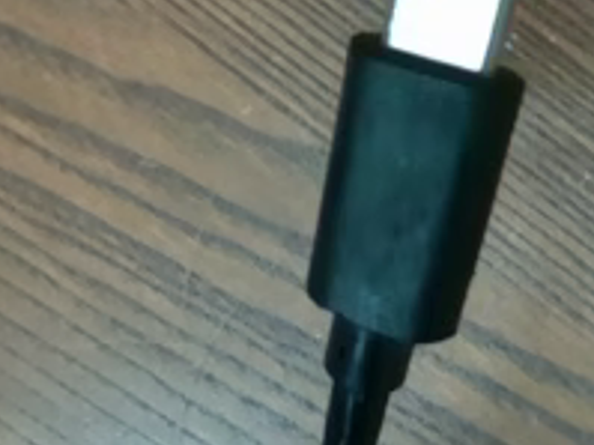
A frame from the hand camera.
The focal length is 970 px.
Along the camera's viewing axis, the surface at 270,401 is 9.2 in out.
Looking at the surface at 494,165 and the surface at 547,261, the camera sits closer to the surface at 494,165.
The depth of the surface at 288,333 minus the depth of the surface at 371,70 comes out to 6.0 in.
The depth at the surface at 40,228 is 9.8 in.
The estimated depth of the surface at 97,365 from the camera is 9.7 in.
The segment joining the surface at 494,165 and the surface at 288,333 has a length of 6.1 in.
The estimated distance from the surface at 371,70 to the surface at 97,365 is 7.3 in.
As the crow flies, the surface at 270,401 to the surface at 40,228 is 2.9 in.
